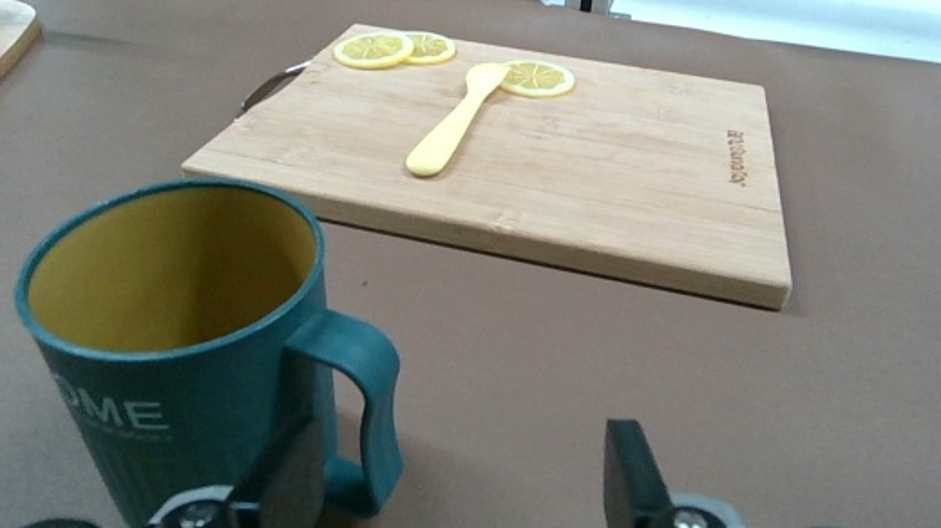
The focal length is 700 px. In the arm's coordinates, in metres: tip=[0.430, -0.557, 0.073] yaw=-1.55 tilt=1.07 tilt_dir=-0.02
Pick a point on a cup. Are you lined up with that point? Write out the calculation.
Cup: pixel (178, 328)
Where the gripper would land, going straight down: below the picture
Gap right in the picture ≈ -0.108 m
Gap up in the picture ≈ 0.089 m
Picture right, in the arm's axes = (cos(yaw), sin(yaw)) = (cos(-1.55), sin(-1.55)) = (0.021, -1.000)
Picture up, in the arm's axes = (-sin(yaw), cos(yaw)) = (1.000, 0.021)
Move = gap right × picture right + gap up × picture up = -0.108 × (0.021, -1.000) + 0.089 × (1.000, 0.021) = (0.087, 0.110) m
New position = tip + move = (0.430, -0.557) + (0.087, 0.110) = (0.517, -0.447) m
Length of the move = √(0.087² + 0.110²) = 0.140 m
Lined up (within 0.02 m)? 0.140 ≥ 0.02, so no
